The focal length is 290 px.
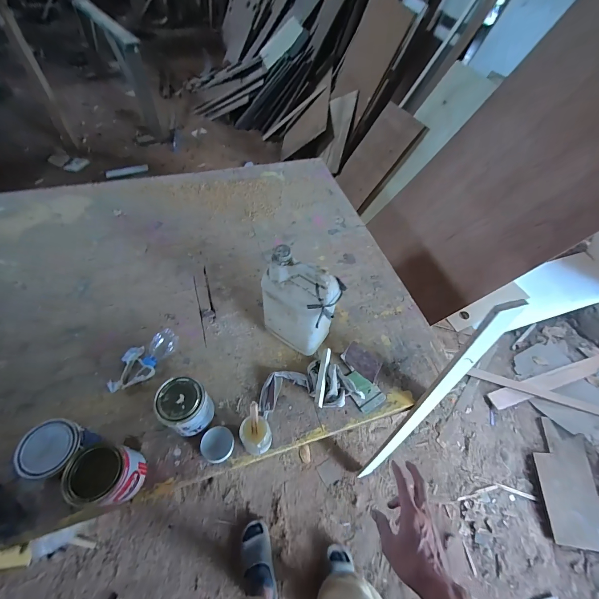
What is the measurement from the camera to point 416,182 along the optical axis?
1.694 m

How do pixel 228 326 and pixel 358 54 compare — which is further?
pixel 358 54

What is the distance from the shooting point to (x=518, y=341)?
178.9 centimetres

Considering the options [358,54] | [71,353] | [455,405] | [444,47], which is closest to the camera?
[71,353]

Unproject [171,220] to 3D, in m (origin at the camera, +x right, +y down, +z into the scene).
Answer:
(-0.498, -0.305, 1.136)

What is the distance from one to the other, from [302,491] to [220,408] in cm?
88.8

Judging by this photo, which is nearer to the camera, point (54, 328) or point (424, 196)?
point (54, 328)

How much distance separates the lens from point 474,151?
147.9cm

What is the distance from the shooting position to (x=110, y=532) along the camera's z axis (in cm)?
120.5

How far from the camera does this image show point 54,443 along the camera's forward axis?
0.579 metres

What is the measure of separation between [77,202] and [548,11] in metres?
2.126

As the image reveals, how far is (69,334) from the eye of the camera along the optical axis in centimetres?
83.4

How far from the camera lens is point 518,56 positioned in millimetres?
1389

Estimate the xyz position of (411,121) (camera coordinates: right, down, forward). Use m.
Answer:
(0.701, -1.116, 1.833)

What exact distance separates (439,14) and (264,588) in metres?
3.392

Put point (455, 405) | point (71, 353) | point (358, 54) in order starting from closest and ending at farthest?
1. point (71, 353)
2. point (455, 405)
3. point (358, 54)

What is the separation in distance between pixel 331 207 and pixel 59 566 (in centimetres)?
180.0

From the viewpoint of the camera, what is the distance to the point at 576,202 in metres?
1.157

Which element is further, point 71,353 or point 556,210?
point 556,210

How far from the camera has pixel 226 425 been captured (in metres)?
0.745

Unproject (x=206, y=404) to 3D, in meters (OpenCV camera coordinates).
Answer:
(-0.213, 0.239, 0.668)

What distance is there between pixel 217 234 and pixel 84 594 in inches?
57.45

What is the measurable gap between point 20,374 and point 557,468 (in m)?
2.158
